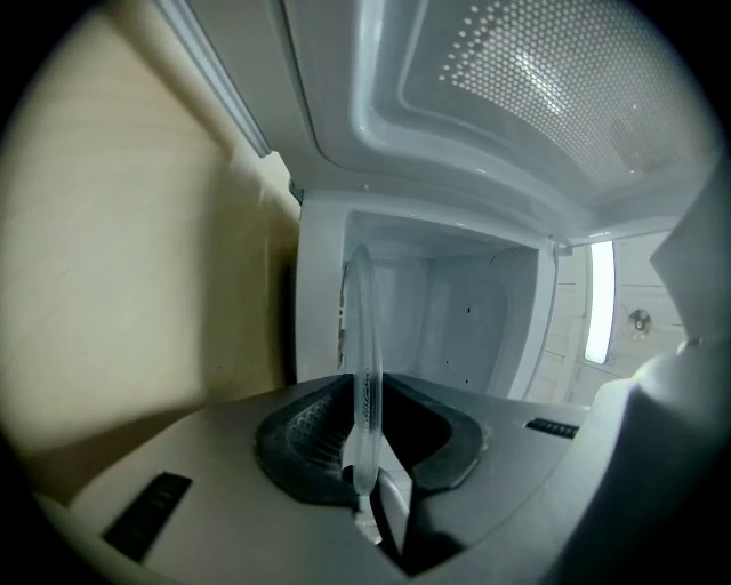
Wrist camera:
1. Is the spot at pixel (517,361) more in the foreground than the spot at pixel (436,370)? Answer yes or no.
yes
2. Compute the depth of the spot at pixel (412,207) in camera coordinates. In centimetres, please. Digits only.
11
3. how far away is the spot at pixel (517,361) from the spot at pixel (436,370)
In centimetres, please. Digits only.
17
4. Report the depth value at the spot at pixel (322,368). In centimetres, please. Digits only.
13
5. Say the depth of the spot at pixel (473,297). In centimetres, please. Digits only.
24
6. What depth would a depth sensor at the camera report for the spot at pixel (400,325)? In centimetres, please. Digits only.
40
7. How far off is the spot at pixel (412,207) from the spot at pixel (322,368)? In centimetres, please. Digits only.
14
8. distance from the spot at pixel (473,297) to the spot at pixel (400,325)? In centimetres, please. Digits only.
20
